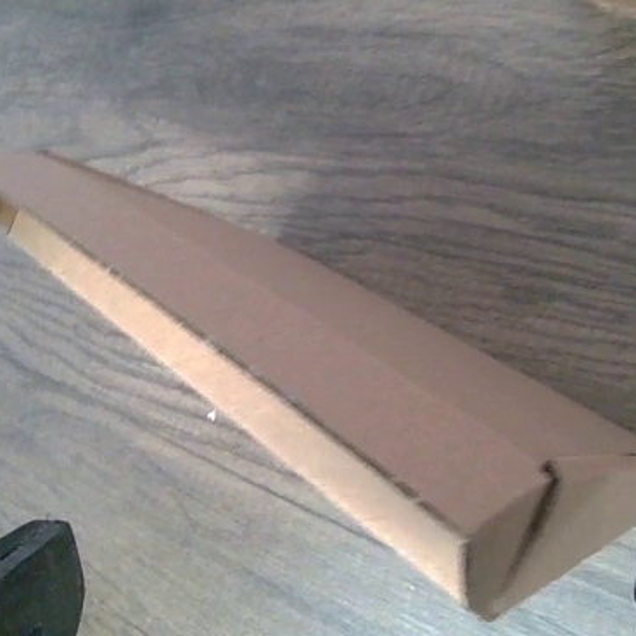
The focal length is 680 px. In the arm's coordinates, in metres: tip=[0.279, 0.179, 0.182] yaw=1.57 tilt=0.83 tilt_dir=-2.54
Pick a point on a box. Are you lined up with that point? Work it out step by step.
Box: pixel (474, 469)
Going straight down, the gripper lands at: (408, 551)
Offset right in the image ≈ 0.007 m
Offset up in the image ≈ 0.013 m
Image right, in the arm's axes = (cos(yaw), sin(yaw)) = (cos(1.57), sin(1.57)) = (0.001, 1.000)
Image up, in the arm's axes = (-sin(yaw), cos(yaw)) = (-1.000, 0.001)
Move = offset right * image right + offset up * image up = 0.007 * (0.001, 1.000) + 0.013 * (-1.000, 0.001) = (-0.013, 0.007) m
Target = tip + move = (0.279, 0.179) + (-0.013, 0.007) = (0.266, 0.186) m
Length of the move = sqrt((-0.013)^2 + 0.007^2) = 0.015 m
Lined up (within 0.02 m)? 0.015 < 0.02, so yes
